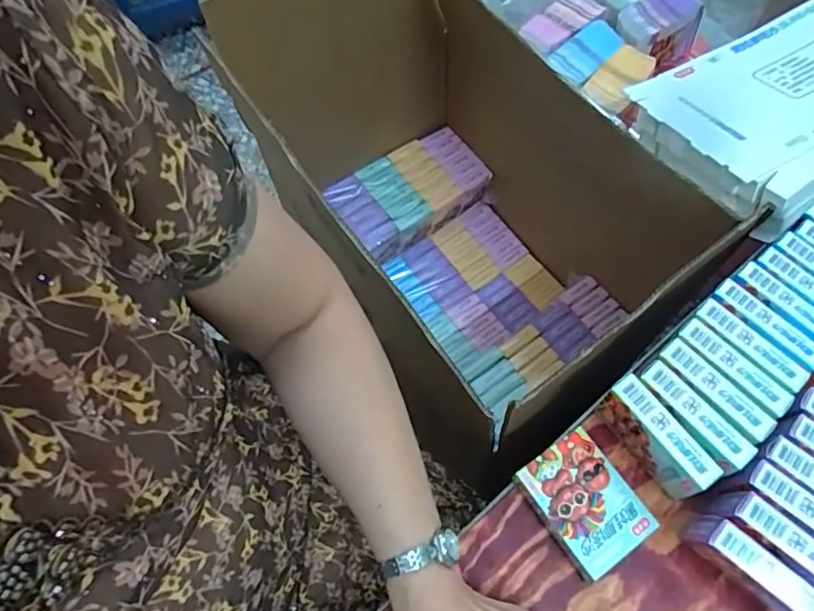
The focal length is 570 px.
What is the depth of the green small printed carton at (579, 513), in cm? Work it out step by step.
Endpoints: (544, 451), (626, 557)
Physical size ~ 10.2 cm
Size in pixels = sqrt((626 - 544)**2 + (557 - 451)**2) = 134 px
Depth = focal length * physical size / size in pixels = 570 * 10.2 / 134 = 43.4 cm
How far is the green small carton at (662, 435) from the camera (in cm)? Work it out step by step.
Endpoints: (610, 390), (703, 491)
Physical size ~ 10.5 cm
Size in pixels = sqrt((703 - 610)**2 + (491 - 390)**2) = 137 px
Depth = focal length * physical size / size in pixels = 570 * 10.5 / 137 = 43.7 cm
